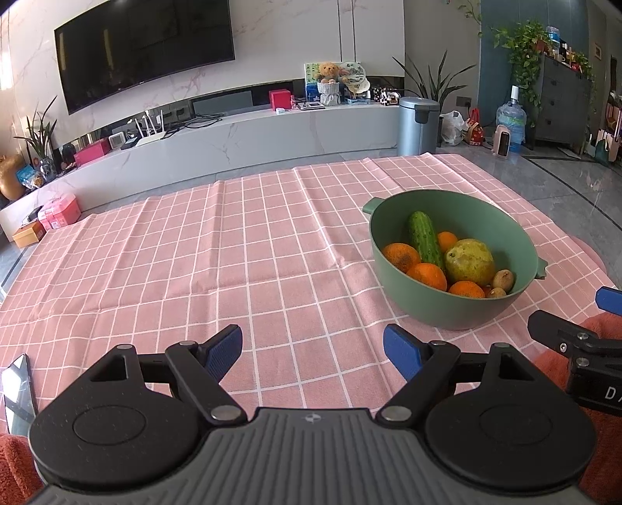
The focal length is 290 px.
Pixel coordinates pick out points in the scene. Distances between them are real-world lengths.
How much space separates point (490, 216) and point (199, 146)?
63.56 inches

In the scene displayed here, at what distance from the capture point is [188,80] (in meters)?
1.44

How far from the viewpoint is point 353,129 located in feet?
5.48

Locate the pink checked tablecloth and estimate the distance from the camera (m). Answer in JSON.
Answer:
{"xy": [194, 252], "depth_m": 0.409}

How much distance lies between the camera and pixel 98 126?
141.9 centimetres

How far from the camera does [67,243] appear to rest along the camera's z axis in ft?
1.55

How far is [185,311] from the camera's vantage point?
1.055 feet

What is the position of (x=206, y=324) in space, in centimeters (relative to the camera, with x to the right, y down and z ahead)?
(-12.0, 7.2, 30.6)

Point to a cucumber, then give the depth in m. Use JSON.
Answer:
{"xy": [424, 237], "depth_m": 0.314}

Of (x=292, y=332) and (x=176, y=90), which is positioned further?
(x=176, y=90)

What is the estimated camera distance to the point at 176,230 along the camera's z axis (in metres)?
0.46

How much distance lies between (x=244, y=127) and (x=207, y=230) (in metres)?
1.31

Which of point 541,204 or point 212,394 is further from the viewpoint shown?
point 541,204

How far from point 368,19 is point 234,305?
2.03 m

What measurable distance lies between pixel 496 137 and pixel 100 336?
2.40 m

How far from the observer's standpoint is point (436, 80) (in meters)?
1.71

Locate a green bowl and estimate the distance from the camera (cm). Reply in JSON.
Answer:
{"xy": [393, 217], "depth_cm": 34.0}

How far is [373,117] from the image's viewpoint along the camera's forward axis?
1641 millimetres

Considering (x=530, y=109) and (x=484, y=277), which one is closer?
(x=484, y=277)

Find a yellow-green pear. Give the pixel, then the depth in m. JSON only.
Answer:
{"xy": [469, 262], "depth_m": 0.279}

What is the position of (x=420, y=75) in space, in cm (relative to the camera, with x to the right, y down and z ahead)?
(78.3, -134.8, 169.4)

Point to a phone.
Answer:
(18,389)
